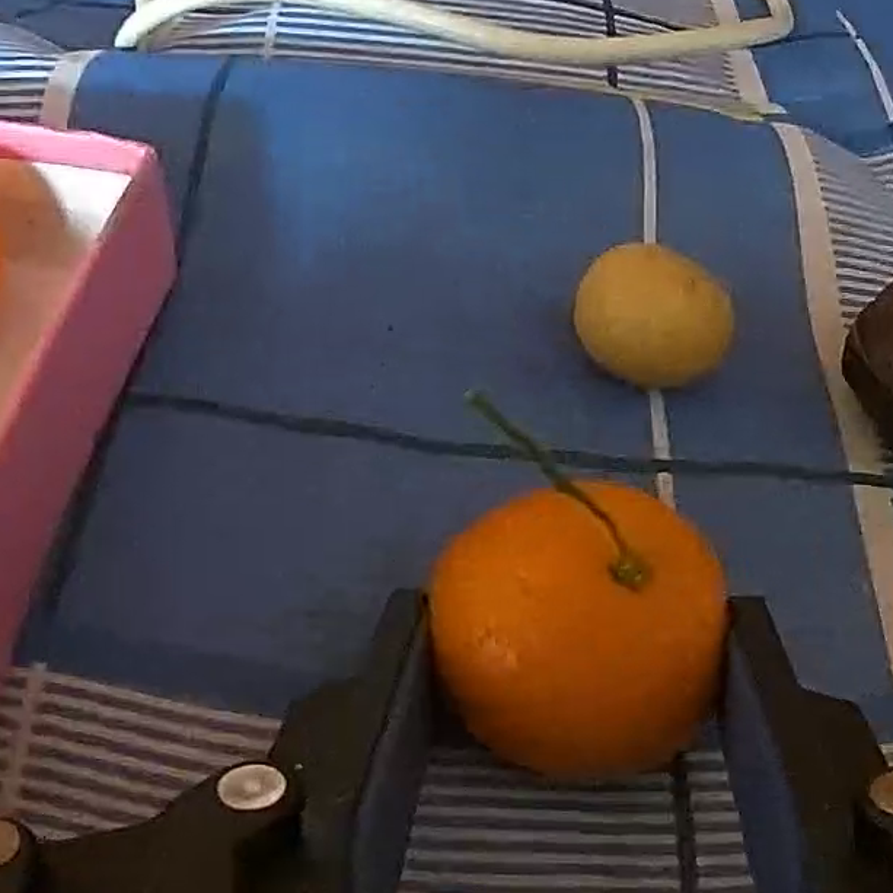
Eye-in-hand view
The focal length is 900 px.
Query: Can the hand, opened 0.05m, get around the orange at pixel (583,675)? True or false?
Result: True.
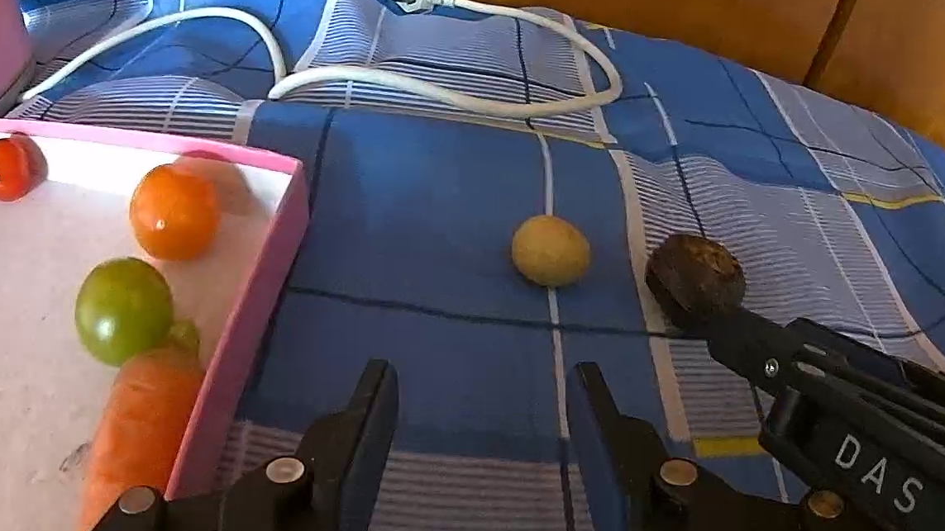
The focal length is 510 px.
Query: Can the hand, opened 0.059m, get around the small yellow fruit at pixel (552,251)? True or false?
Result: True.
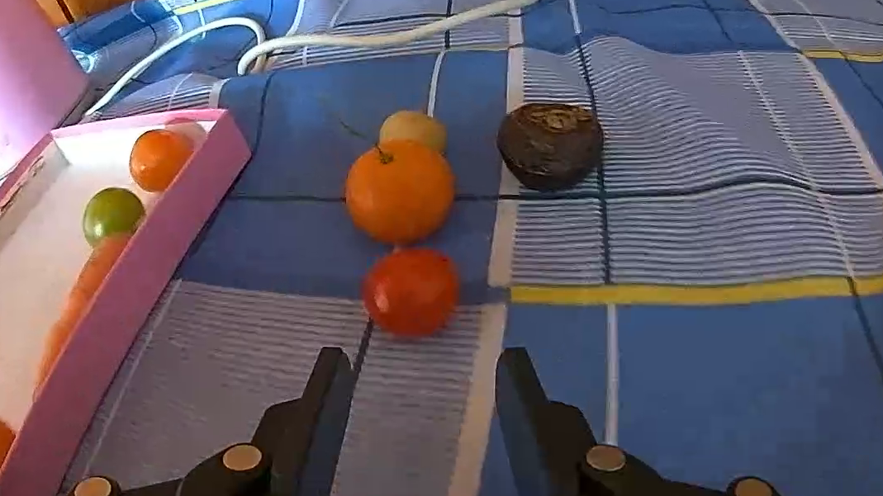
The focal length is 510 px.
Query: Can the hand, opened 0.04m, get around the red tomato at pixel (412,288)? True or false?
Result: True.
